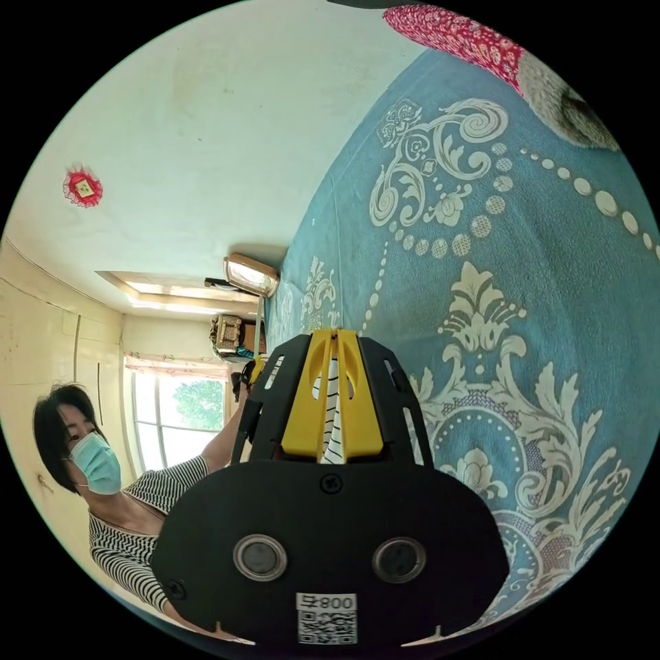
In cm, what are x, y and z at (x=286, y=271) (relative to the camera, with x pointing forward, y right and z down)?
(93.1, -21.6, -32.5)

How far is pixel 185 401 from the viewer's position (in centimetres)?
298.5

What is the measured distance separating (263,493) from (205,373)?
12.314ft

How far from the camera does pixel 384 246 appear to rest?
0.242m

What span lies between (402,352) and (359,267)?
0.553ft

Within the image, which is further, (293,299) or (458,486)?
(293,299)

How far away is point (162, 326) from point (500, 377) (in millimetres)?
4116

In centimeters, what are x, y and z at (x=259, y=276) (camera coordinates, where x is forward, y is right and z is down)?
(113.7, -43.8, -37.4)

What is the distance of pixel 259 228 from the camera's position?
0.797m

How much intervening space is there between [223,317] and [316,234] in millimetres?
2479

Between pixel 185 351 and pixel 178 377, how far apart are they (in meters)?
0.512

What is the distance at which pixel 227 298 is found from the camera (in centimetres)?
219.6

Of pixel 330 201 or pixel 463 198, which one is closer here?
pixel 463 198

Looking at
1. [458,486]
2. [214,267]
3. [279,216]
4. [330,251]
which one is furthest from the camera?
[214,267]

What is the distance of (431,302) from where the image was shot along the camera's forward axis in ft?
0.555

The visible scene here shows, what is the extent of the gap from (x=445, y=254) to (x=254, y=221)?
860 millimetres

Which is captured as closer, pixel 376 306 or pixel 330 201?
pixel 376 306

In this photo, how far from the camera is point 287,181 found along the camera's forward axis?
53.5cm

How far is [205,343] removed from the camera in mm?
3064

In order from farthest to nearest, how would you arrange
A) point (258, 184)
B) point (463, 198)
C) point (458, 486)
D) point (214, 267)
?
point (214, 267), point (258, 184), point (463, 198), point (458, 486)

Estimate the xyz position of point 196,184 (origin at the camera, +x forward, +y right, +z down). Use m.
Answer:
(0.486, -0.497, -0.566)

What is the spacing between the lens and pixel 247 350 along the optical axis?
275.2 cm

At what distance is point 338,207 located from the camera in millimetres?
391
